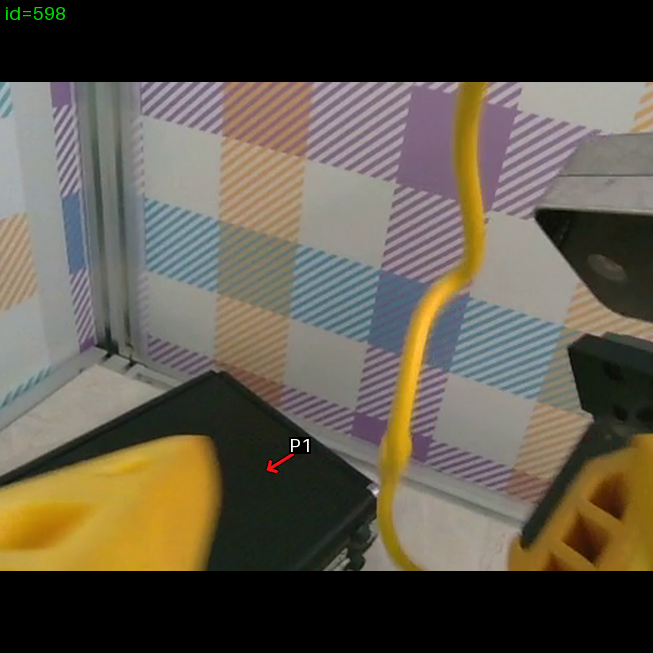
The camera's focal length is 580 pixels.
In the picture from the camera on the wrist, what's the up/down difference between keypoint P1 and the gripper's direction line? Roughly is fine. 11 inches down
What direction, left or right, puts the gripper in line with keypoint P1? left
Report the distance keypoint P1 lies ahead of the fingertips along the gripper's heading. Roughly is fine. roughly 10 inches
